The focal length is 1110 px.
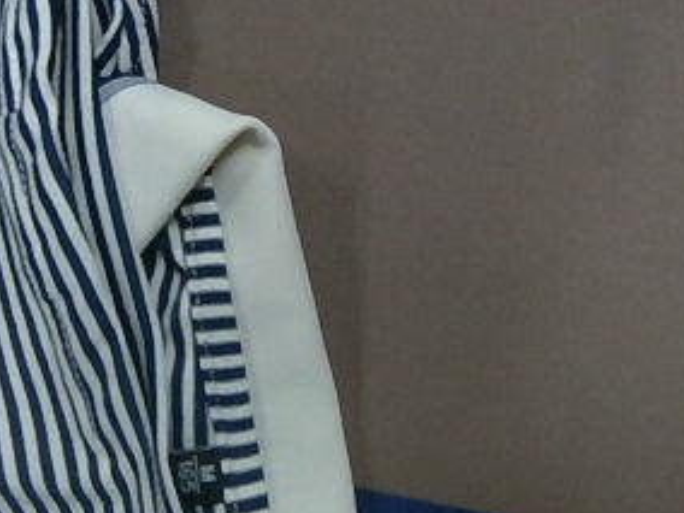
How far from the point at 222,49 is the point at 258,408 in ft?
0.300

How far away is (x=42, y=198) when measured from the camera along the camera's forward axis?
0.275 m

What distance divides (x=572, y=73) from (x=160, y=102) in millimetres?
102

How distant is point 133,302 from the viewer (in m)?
0.278

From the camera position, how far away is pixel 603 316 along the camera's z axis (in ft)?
0.909

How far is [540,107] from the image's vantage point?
0.902 feet

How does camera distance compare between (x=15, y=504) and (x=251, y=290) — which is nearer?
(x=251, y=290)

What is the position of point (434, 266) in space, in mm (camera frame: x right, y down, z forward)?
(24, 2, 283)

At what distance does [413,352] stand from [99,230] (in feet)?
0.273

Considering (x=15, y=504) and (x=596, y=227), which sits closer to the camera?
(x=596, y=227)

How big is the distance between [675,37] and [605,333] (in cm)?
7.6

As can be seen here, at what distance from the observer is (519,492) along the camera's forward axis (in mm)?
284

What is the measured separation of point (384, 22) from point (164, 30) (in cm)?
5.7

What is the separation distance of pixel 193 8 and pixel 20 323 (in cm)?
9.2

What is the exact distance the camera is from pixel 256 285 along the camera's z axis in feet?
0.898

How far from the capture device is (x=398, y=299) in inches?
11.22

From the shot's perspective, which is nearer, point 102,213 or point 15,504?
point 102,213

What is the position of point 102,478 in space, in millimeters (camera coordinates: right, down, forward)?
(-59, 54, 288)

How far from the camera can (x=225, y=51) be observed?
0.287 m

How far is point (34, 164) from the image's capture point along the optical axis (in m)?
0.276

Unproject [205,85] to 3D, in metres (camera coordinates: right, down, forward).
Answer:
(-0.035, -0.044, 0.288)
